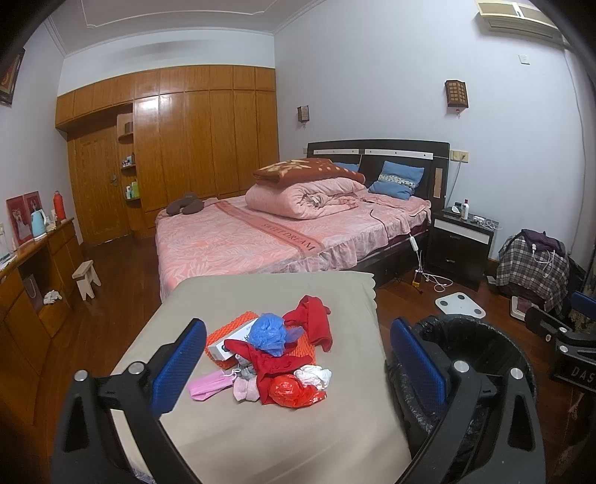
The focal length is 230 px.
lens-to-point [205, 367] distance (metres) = 0.38
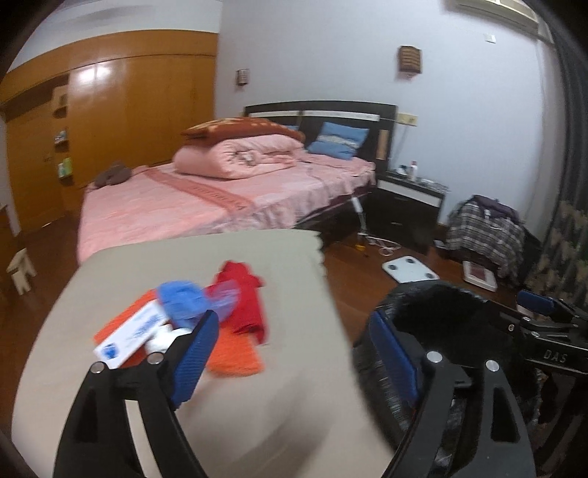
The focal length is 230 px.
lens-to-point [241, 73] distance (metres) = 2.21
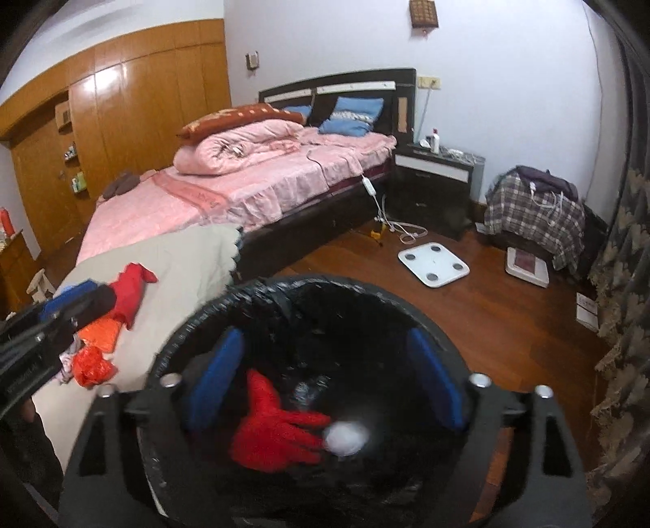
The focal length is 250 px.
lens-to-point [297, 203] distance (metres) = 1.16
